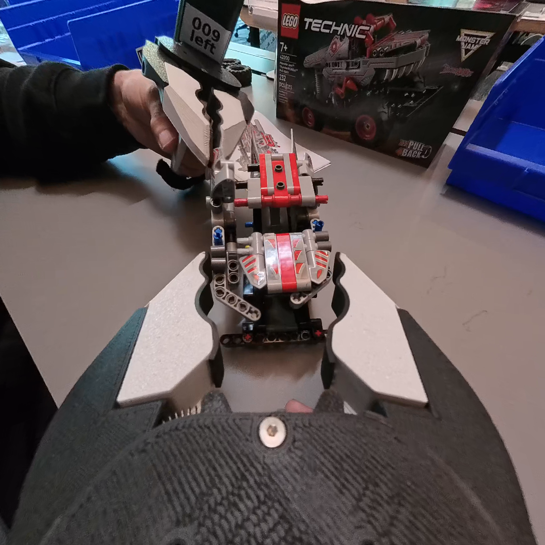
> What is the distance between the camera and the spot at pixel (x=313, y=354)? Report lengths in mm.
roughly 169 millimetres
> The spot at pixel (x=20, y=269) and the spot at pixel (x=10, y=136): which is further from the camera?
the spot at pixel (x=10, y=136)
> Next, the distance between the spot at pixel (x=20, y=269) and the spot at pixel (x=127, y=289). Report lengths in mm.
roughly 108 millimetres
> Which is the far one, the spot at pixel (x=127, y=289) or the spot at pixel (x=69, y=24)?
the spot at pixel (x=69, y=24)
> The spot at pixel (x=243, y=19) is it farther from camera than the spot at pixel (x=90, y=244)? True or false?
true
